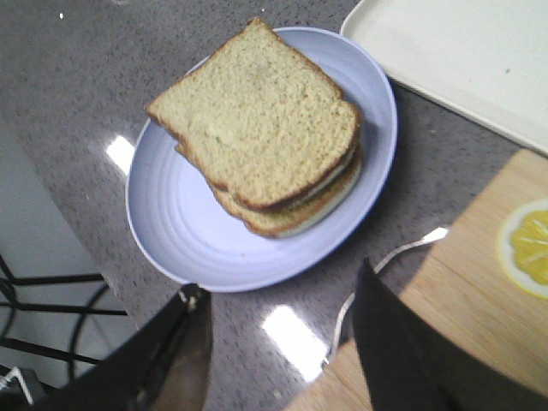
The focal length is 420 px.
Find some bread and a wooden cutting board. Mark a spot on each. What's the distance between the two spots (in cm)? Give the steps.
Bread: pixel (263, 123), depth ≈ 28.3 cm
Wooden cutting board: pixel (461, 291), depth ≈ 23.3 cm
Gap across the image ≈ 14.9 cm
Depth gap = 28.3 − 23.3 = 5.0 cm
Straight-line distance = √(gap across the image² + depth gap²) = √(14.9² + 5.0²) = 15.7 cm
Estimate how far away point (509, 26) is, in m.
0.29
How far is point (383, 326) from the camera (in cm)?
8.7
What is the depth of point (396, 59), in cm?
32.1
